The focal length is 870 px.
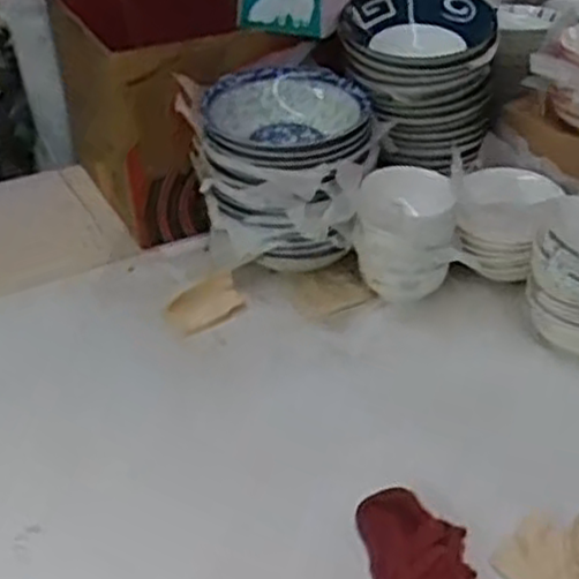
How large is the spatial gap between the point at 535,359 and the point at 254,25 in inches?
21.66

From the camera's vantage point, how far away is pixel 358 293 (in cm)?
109.6

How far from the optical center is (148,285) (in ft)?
3.668

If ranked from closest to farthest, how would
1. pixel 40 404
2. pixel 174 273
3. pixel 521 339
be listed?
pixel 40 404, pixel 521 339, pixel 174 273

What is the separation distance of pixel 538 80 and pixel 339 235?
12.38 inches

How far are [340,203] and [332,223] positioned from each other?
34 millimetres

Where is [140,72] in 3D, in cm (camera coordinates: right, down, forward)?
(-18.1, -26.5, 108.1)

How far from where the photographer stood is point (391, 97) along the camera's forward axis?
1062 mm

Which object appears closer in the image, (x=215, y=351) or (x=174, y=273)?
(x=215, y=351)

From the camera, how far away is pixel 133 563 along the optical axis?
2.672 ft

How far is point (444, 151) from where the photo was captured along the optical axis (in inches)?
44.04

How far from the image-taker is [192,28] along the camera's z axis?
117.7 cm

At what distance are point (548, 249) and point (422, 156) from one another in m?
0.252

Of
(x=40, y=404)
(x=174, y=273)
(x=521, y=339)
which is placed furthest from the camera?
(x=174, y=273)

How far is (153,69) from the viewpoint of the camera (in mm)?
1087

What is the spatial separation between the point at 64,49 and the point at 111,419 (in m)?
0.637

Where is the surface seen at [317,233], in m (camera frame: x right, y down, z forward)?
(0.034, -0.067, 1.032)

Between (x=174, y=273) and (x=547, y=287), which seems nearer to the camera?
(x=547, y=287)

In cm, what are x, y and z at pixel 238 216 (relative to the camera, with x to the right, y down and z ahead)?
(-6.2, -8.9, 106.8)

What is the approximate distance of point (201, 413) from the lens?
93.6 centimetres

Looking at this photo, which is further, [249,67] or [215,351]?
[249,67]

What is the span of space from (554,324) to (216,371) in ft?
1.283

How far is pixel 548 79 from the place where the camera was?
3.407 ft
